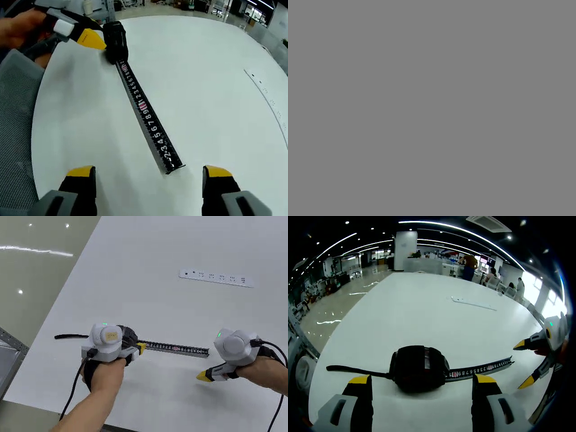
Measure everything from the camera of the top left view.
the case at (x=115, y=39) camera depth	0.20 m.
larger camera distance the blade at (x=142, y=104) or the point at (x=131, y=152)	The blade at (x=142, y=104).
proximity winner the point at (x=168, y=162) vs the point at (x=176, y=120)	The point at (x=168, y=162).
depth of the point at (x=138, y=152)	0.15 m.
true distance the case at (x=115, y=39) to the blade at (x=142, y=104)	0.14 m.
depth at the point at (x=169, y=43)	0.29 m.
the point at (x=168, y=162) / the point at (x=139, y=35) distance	0.35 m.
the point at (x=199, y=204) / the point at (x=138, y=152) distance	0.12 m.
